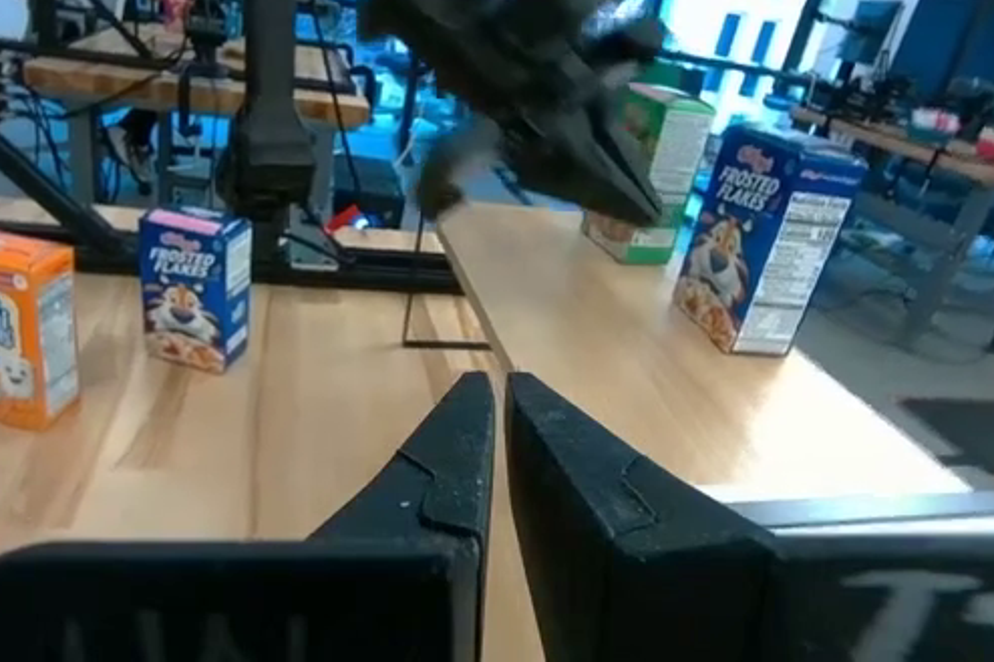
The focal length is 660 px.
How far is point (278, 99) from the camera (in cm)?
61.2
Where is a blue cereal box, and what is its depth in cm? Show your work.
Position in the image: (785, 176)
Opposite edges: (714, 342), (802, 134)
Apparent span = √((802 - 714)² + (342 - 134)²) = 226 px
True span ≈ 12.6 cm
Distance = focal length · true span / apparent span = 660 · 12.6 / 226 = 36.8 cm
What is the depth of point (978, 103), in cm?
319.2
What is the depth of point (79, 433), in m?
0.45
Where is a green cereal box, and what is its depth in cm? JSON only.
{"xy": [665, 115], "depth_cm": 44.1}
